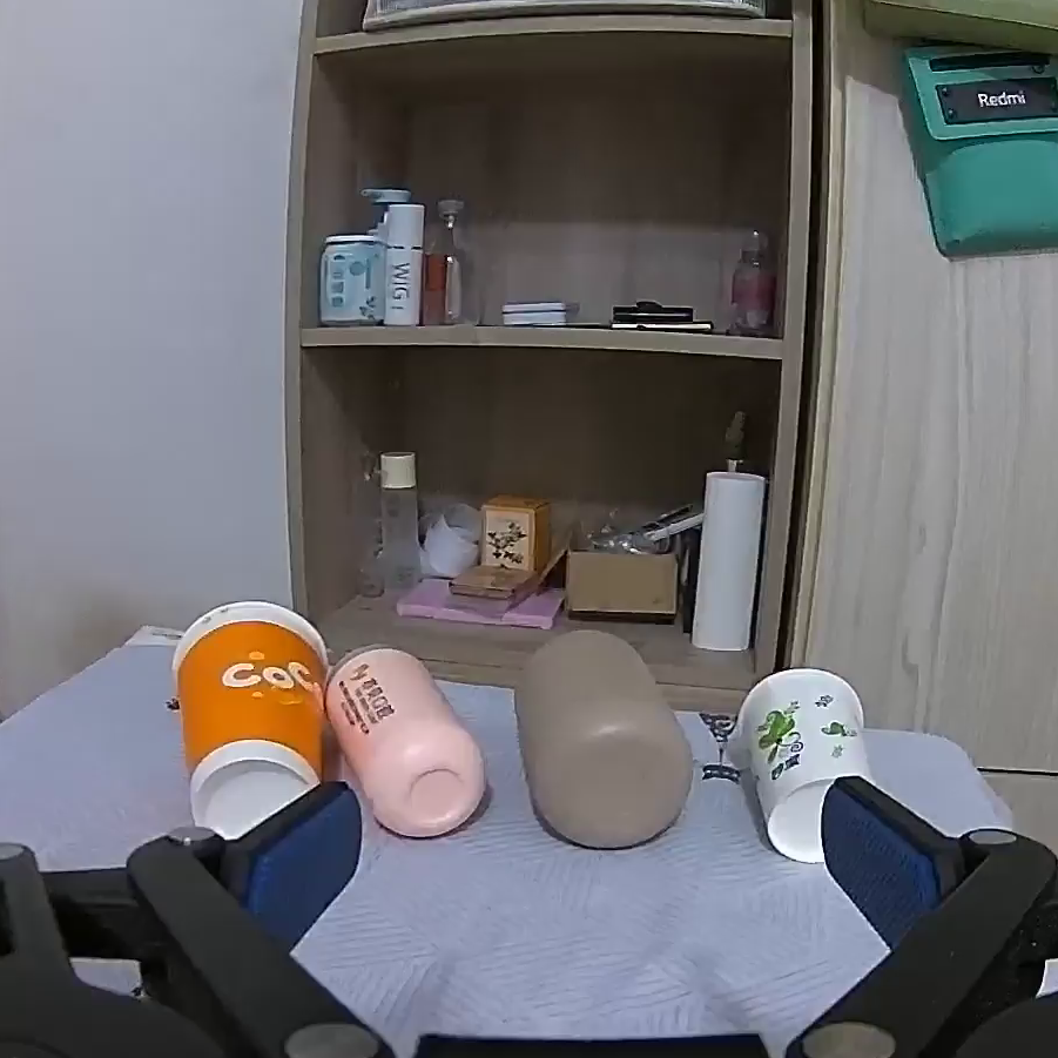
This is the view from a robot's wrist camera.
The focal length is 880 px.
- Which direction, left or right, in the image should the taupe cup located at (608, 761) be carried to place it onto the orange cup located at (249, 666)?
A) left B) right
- A) left
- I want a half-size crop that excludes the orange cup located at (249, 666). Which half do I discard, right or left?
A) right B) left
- B) left
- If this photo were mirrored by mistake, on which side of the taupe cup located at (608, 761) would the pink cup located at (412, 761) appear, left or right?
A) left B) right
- B) right
